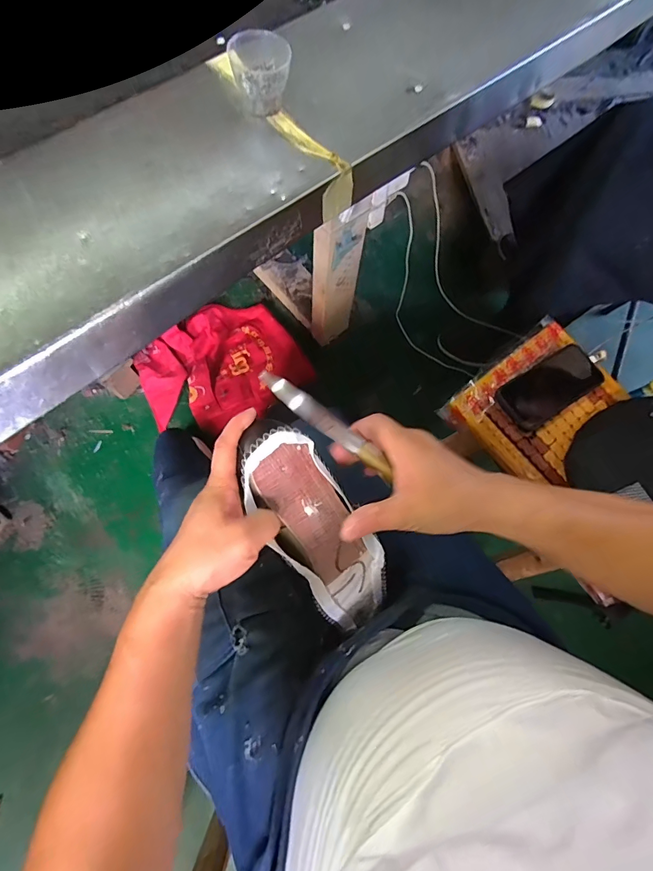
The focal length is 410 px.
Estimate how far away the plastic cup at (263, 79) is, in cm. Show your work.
Edge pixels: (258, 29), (258, 117)
Actual size ≈ 9.7 cm
Size in pixels = 117 - 29 = 88 px
Distance = focal length · actual size / size in pixels = 410 · 9.7 / 88 = 45.2 cm
